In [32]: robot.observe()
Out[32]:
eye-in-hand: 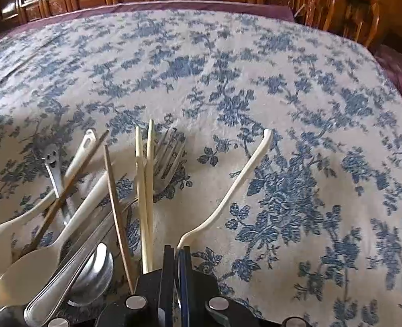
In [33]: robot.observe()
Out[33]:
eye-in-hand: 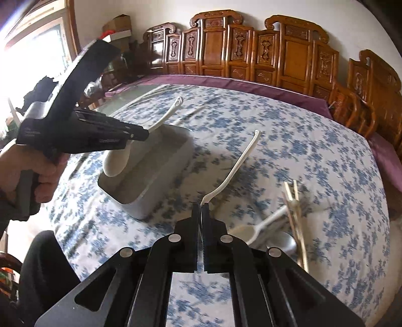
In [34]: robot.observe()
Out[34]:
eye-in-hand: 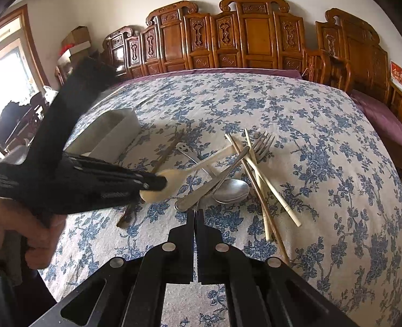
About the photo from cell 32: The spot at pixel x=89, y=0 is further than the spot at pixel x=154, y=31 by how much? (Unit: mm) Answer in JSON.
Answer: {"value_mm": 628}
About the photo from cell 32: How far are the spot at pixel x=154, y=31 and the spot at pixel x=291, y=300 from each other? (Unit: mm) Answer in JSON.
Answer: {"value_mm": 438}
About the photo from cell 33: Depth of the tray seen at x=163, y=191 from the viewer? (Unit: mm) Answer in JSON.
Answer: {"value_mm": 275}
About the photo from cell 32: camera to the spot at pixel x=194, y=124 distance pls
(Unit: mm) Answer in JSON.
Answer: {"value_mm": 231}
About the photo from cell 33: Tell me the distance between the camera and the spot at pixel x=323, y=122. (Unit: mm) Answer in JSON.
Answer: {"value_mm": 418}
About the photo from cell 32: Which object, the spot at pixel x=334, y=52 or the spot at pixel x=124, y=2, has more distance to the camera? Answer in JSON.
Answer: {"value": "spot at pixel x=124, y=2"}
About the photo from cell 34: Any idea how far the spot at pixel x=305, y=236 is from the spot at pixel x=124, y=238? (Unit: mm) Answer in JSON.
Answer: {"value_mm": 213}
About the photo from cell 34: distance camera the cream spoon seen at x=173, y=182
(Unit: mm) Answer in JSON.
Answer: {"value_mm": 199}
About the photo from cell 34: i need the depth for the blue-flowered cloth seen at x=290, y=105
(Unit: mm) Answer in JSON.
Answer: {"value_mm": 345}
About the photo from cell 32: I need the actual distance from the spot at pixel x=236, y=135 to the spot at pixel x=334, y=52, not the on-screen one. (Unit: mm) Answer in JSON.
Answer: {"value_mm": 320}
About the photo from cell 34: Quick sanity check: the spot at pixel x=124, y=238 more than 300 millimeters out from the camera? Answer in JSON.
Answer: {"value": false}
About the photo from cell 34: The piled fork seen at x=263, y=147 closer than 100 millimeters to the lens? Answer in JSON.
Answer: {"value": false}
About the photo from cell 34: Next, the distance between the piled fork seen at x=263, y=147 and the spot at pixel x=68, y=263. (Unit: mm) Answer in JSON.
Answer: {"value_mm": 348}
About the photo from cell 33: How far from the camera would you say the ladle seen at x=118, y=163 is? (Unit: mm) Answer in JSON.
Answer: {"value_mm": 177}
